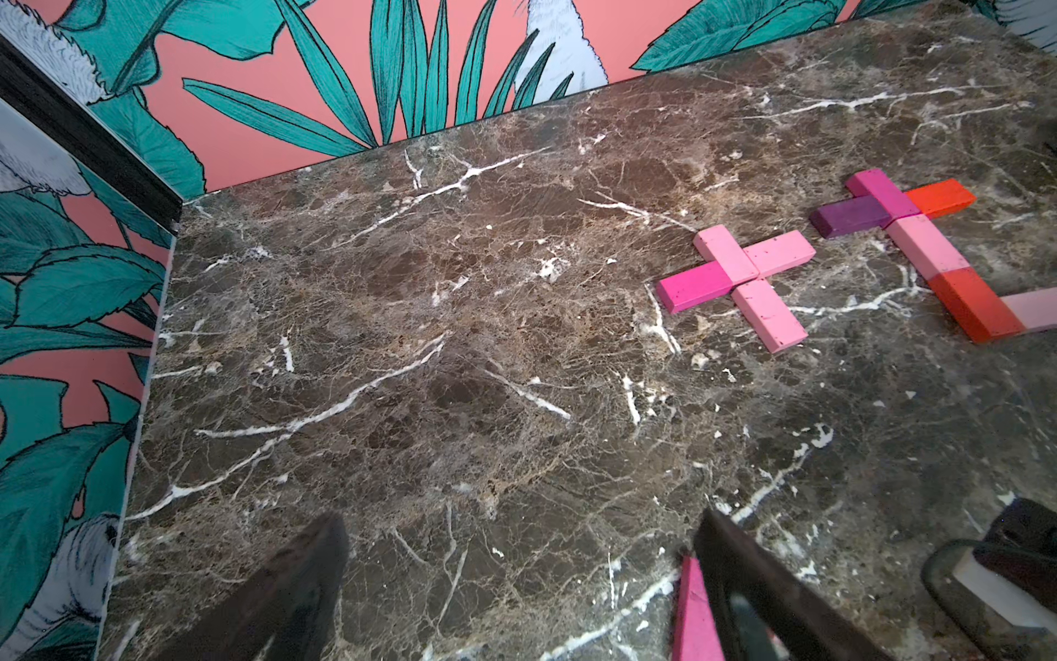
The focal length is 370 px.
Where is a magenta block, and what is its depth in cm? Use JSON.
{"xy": [702, 283], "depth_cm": 34.2}
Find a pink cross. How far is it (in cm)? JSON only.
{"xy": [735, 269], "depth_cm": 34.5}
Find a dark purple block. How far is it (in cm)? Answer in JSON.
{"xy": [845, 216], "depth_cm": 36.5}
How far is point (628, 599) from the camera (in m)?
0.251
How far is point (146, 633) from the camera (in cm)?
26.1
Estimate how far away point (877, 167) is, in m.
0.408
